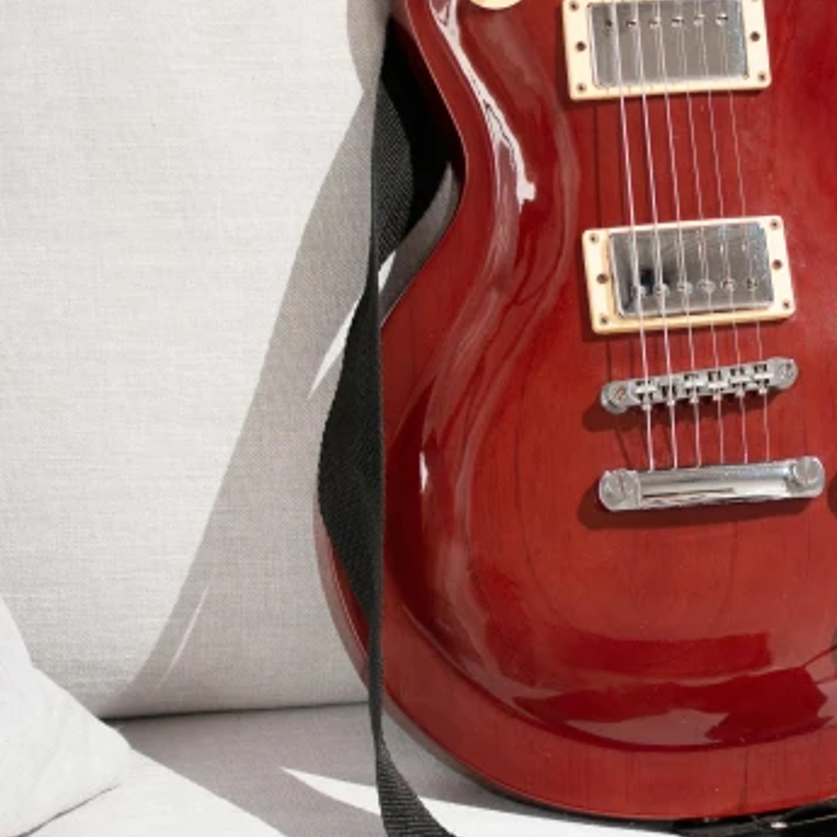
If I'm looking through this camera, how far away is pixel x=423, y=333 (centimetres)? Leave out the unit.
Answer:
115.8
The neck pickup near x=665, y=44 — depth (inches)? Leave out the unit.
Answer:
46.8
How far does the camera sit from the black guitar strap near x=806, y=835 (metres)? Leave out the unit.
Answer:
1.123
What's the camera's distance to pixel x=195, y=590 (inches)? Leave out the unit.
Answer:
47.3
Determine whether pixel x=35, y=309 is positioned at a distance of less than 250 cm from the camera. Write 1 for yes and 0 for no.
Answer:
1
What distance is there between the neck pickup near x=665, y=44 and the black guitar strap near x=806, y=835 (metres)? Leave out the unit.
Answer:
0.346
